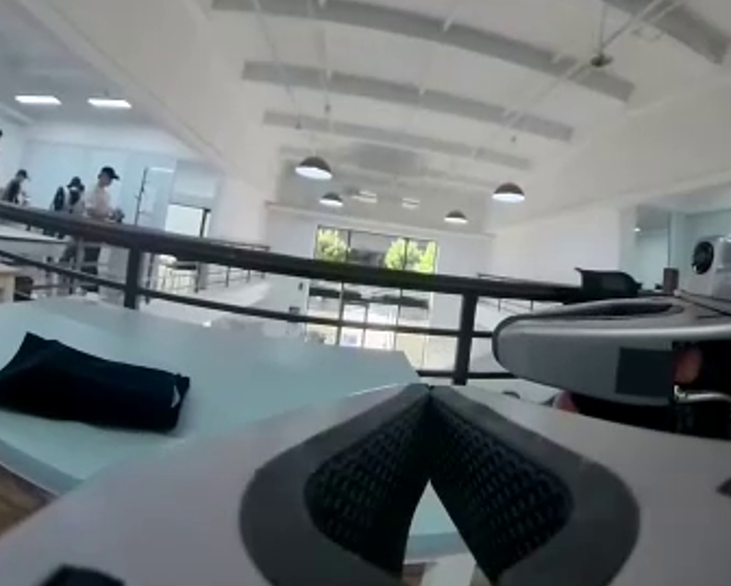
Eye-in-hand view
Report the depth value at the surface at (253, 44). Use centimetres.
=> 378.0 cm
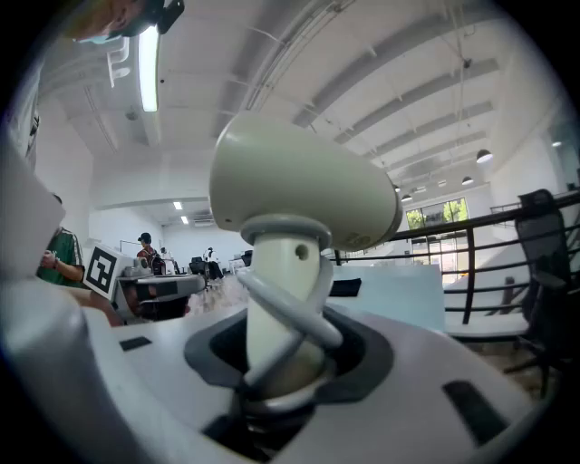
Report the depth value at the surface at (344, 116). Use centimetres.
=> 259.1 cm
